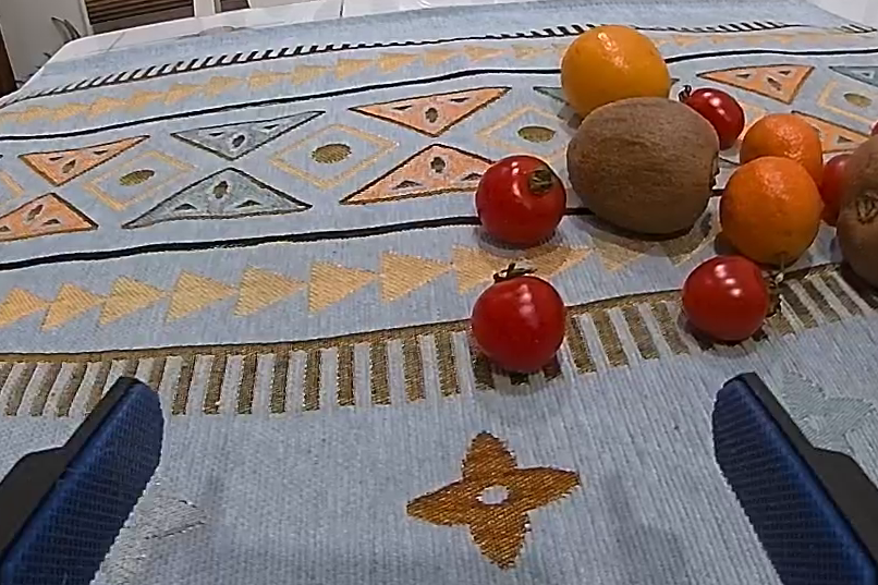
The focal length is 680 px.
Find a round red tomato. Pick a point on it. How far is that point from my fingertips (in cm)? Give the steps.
Where the fingertips would meet: at (430, 371), depth ≈ 13.1 cm
Round red tomato: at (514, 325), depth ≈ 19.1 cm
Forward = object depth − fingertip depth = 19.1 − 13.1 = 6.0 cm
Right of the fingertips ≈ 2.4 cm
Down from the fingertips ≈ 0.3 cm
Straight-line distance = √(forward² + right² + down²) = √(6.0² + 2.4² + 0.3²) = 6.5 cm
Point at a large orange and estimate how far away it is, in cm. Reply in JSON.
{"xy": [610, 64], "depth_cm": 30.8}
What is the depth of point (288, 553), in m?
0.151
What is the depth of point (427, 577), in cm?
14.5
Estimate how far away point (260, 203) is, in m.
0.291
